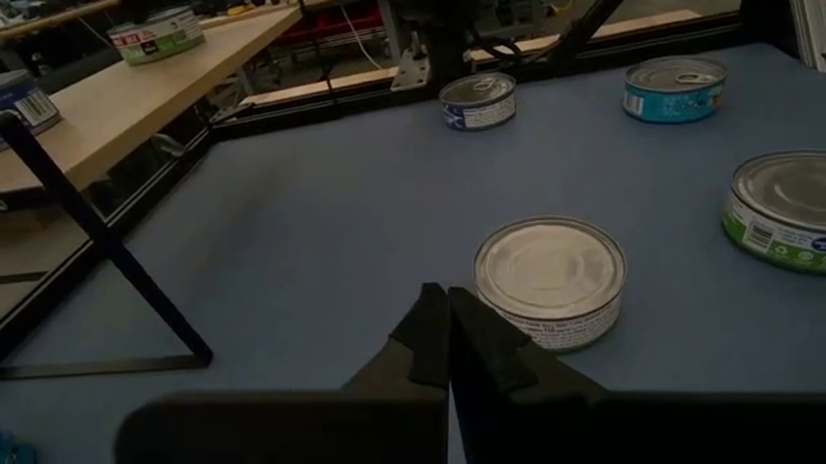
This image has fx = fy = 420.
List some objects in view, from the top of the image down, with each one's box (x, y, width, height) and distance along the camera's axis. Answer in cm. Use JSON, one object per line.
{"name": "black metal frame", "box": [0, 13, 754, 367], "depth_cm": 49.7}
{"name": "blue tin can", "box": [623, 57, 104, 67], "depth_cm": 37.5}
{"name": "silver tin can", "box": [723, 151, 103, 124], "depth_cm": 23.4}
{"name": "silver tin can", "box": [475, 217, 152, 134], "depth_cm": 23.1}

